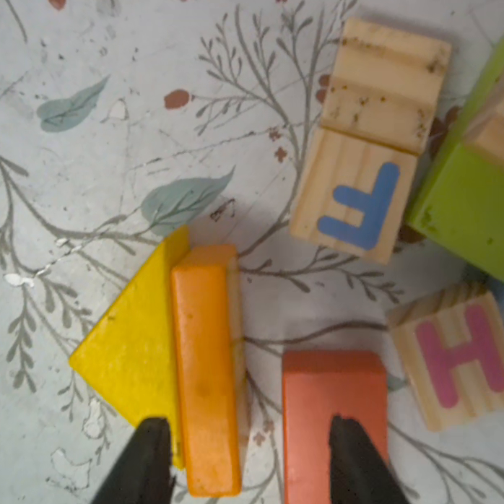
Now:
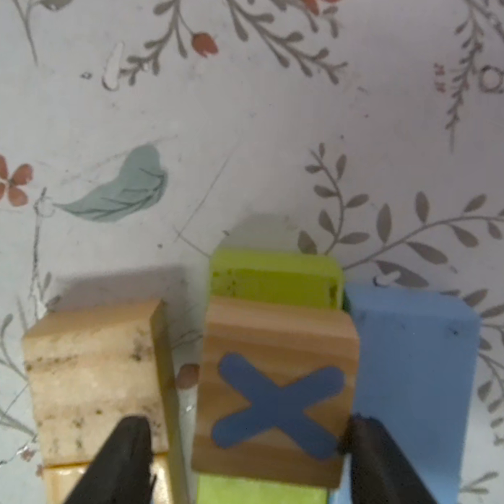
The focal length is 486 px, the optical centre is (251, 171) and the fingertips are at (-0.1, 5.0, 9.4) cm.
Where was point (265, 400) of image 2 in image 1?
out of view
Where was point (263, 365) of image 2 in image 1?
out of view
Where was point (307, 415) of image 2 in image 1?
out of view
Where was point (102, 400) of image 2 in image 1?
[390, 91]
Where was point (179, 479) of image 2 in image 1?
[418, 177]
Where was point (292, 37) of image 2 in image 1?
out of view
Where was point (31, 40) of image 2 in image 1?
out of view
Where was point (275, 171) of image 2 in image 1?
out of view
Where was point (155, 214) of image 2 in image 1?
out of view
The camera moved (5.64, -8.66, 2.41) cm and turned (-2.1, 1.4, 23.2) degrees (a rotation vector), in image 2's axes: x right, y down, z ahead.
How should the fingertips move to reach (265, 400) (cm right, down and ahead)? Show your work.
In image 1: out of view, so can't triangulate
Depth by eye ≈ 9.5 cm
Right of the camera ≈ 0.3 cm
Down from the camera ≈ 4.2 cm
From the fingertips = (right, down, depth) - fingertips = (0.3, 4.2, 9.5) - (-0.1, 5.0, 9.4) = (0.4, -0.8, 0.1) cm
Between the fingers? yes
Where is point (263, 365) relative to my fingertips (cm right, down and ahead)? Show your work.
In image 1: out of view, so can't triangulate
Depth by eye ≈ 9.5 cm
Right of the camera ≈ 0.3 cm
Down from the camera ≈ 3.5 cm
From the fingertips = (right, down, depth) - fingertips = (0.3, 3.5, 9.5) - (-0.1, 5.0, 9.4) = (0.4, -1.5, 0.1) cm
Between the fingers? maybe
